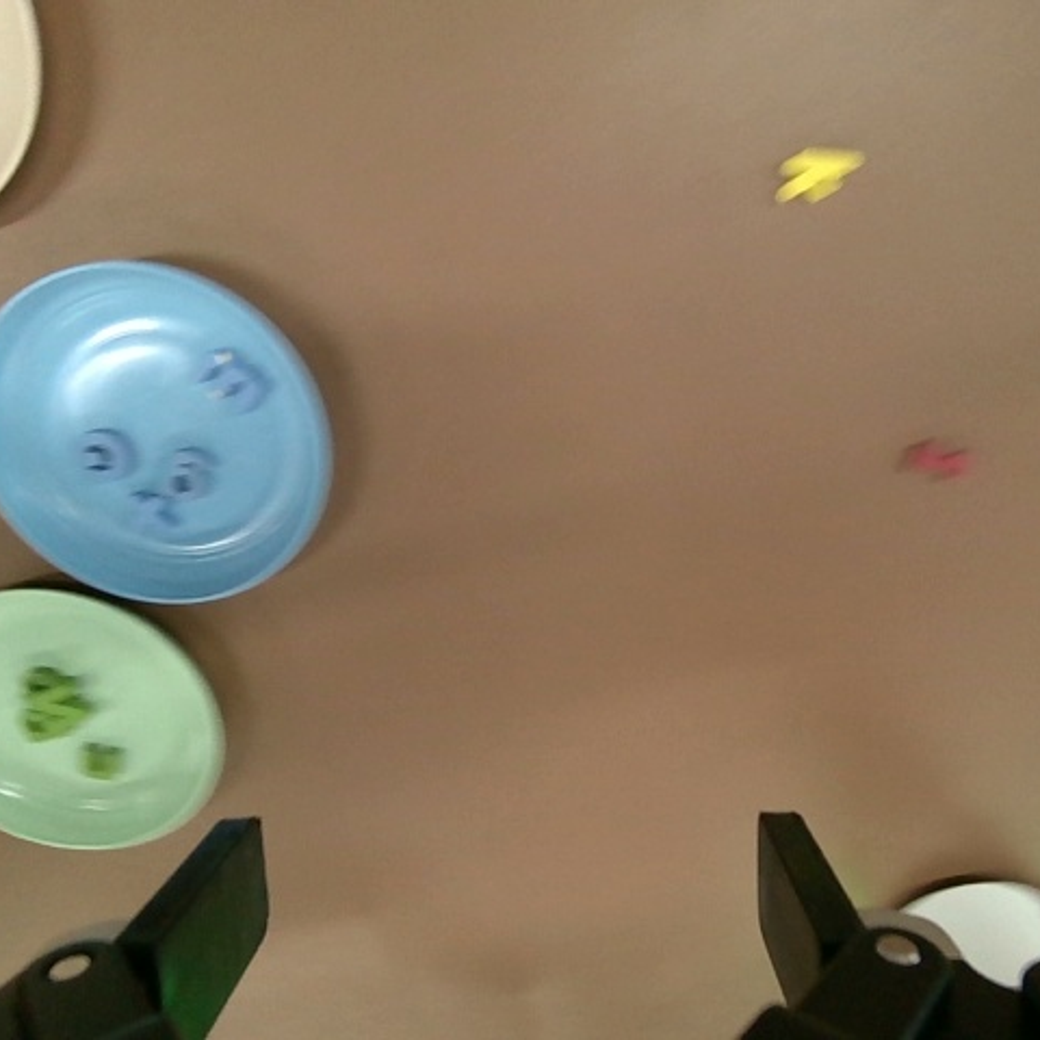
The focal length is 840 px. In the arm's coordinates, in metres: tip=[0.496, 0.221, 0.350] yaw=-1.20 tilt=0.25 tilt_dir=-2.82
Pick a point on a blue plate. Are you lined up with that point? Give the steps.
Blue plate: at (150, 432)
Spot straight below the gripper: (547, 409)
Offset right in the image: about -0.232 m
Offset up in the image: about -0.009 m
Image right, in the arm's axes = (cos(yaw), sin(yaw)) = (cos(-1.20), sin(-1.20)) = (0.362, -0.932)
Image up, in the arm's axes = (-sin(yaw), cos(yaw)) = (0.932, 0.362)
Move = offset right * image right + offset up * image up = -0.232 * (0.362, -0.932) + (-0.009) * (0.932, 0.362) = (-0.092, 0.213) m
Target = tip + move = (0.496, 0.221) + (-0.092, 0.213) = (0.404, 0.434) m
Length of the move = sqrt((-0.092)^2 + 0.213^2) = 0.232 m
Lined up (within 0.02 m)? 0.232 >= 0.02, so no
